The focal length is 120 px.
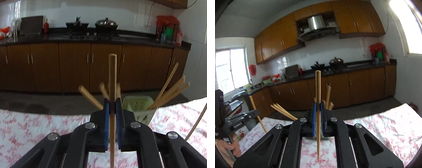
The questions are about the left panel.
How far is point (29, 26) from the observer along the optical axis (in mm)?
1500

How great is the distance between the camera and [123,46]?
1405 millimetres

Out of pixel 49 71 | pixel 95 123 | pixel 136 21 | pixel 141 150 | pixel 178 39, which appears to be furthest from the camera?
pixel 136 21

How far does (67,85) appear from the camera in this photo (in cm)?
154.9

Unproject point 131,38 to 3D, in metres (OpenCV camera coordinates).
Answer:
(0.407, -0.683, 1.677)

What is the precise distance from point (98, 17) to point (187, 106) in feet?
5.683

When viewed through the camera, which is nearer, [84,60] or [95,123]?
[95,123]

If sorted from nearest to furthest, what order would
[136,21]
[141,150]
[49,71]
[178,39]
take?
1. [141,150]
2. [49,71]
3. [178,39]
4. [136,21]

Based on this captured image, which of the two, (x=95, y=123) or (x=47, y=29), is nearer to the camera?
(x=95, y=123)

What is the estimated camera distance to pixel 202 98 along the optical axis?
1.376 meters

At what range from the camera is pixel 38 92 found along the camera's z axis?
1537 millimetres

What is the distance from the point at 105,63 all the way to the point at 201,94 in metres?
1.519

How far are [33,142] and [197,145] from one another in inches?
23.31

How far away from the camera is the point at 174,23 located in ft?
5.413

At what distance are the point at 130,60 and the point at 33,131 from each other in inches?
54.45

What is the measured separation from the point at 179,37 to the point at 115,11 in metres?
1.122

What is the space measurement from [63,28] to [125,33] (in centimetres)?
100.9

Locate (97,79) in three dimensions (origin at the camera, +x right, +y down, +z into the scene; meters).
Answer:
(-0.077, -0.054, 1.578)

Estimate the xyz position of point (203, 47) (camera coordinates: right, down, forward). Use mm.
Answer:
(1472, -508, 1255)

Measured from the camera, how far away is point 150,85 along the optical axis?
1.766 m

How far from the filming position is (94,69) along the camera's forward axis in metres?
1.503

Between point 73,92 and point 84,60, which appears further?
point 73,92

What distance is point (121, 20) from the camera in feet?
5.777
